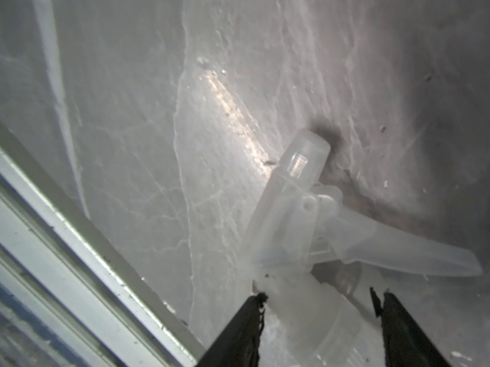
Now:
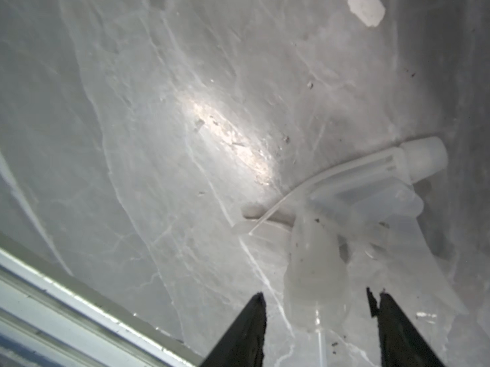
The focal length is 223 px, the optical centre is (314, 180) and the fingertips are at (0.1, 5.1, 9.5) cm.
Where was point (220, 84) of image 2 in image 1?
[333, 49]
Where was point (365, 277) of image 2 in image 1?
[411, 299]
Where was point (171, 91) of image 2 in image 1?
[277, 42]
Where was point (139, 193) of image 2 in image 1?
[200, 145]
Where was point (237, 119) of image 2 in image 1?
[337, 93]
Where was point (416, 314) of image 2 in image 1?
[451, 353]
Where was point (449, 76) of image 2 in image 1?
out of view
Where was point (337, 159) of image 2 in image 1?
[428, 164]
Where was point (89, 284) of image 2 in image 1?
[105, 233]
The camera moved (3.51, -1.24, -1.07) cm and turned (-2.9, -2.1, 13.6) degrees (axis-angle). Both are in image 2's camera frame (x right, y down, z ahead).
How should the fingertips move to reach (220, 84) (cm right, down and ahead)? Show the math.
Same point in image 1: (333, 49)
Lens distortion: small
With the camera's turn undone = (333, 49) rotated by (2.9, 2.1, -13.6) degrees = (308, 31)
Shift in x = 308 - 220 = 88 px
Pixels from centre = 308 - 314 = -6 px
Depth = (focal length · move right - pixels from centre · move ahead) / shift = (223 · 3.51 - (-6) · (-1.07)) / 88 = (782.73 - 6.42) / 88 = 776.31 / 88 = 8.8 cm
Right of the camera ≈ -3.8 cm
Down from the camera ≈ -3.6 cm
Offset = (right, down, depth) - fingertips = (-3.8, -3.6, 8.8) - (0.1, 5.1, 9.5) = (-3.9, -8.7, -0.7) cm
Between the fingers? no
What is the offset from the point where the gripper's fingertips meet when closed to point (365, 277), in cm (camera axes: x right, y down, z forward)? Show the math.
Same point in image 1: (411, 299)
Lens distortion: small
With the camera's turn undone = (411, 299) rotated by (2.9, 2.1, -13.6) degrees = (443, 260)
Shift in x = 443 - 365 = 78 px
Pixels from centre = 443 - 314 = 129 px
Depth = (focal length · move right - pixels from centre · move ahead) / shift = (223 · 3.51 - 129 · (-1.07)) / 78 = (782.73 - (-138.03)) / 78 = 920.76 / 78 = 11.8 cm
Right of the camera ≈ 2.7 cm
Down from the camera ≈ 4.8 cm
Offset = (right, down, depth) - fingertips = (2.7, 4.8, 11.8) - (0.1, 5.1, 9.5) = (2.6, -0.3, 2.3) cm
Between the fingers? no
